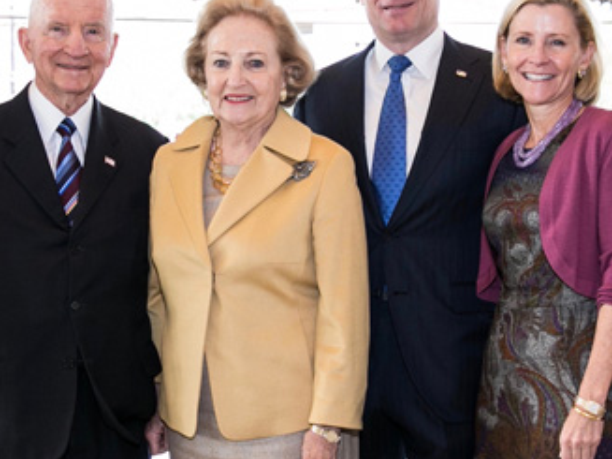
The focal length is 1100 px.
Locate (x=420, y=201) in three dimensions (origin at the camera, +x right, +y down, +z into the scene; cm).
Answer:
(26, -6, 259)

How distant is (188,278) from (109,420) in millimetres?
375

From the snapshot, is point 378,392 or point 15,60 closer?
point 378,392

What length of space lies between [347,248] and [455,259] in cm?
36

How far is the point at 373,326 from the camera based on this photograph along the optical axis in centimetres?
263

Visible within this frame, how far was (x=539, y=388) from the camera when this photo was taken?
235 cm

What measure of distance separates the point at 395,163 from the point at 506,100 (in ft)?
1.00

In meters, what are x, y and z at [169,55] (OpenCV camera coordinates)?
(-1.53, -1.94, 12.31)

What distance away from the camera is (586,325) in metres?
2.34

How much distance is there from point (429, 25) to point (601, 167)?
0.69m

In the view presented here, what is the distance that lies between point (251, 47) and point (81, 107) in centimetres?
43

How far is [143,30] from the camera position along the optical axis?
12.2 meters

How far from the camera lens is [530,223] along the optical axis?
7.84 ft

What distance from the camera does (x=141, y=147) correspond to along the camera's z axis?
99.4 inches

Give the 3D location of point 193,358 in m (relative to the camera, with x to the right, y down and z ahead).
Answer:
(-0.24, 0.28, 2.34)

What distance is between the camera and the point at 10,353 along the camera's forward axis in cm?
235

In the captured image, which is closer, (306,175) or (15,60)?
(306,175)

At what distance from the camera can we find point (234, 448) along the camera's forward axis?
7.73ft

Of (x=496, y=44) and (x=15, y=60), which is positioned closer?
(x=496, y=44)

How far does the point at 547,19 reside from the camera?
2.43 meters

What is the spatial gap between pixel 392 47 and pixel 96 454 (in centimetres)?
125
